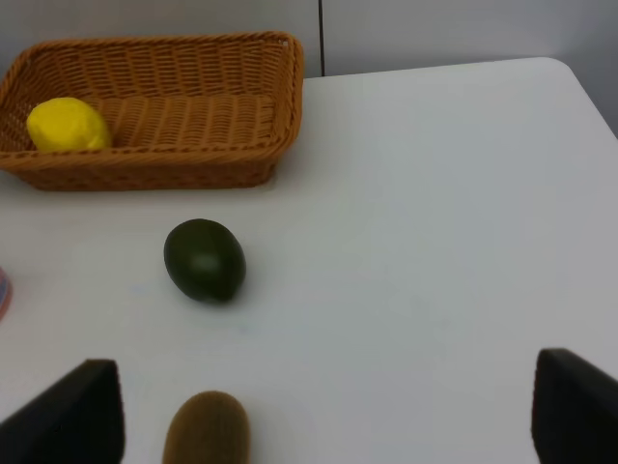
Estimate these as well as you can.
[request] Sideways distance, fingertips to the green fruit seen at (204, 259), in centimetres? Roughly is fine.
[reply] 8 cm left
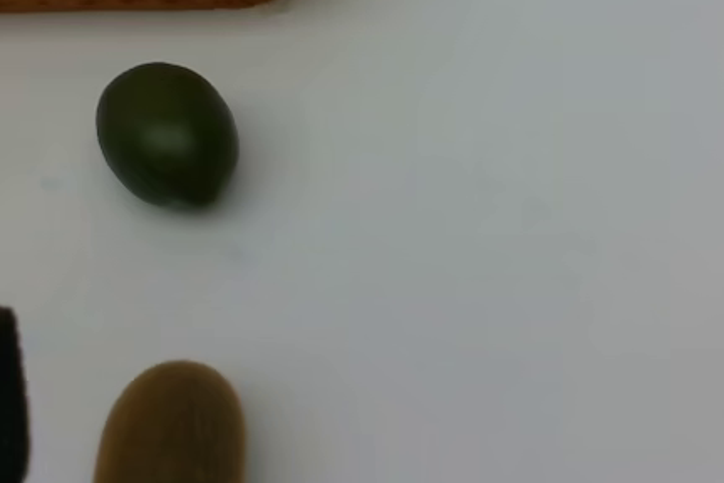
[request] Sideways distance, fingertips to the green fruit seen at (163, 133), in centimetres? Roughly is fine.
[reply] 8 cm left
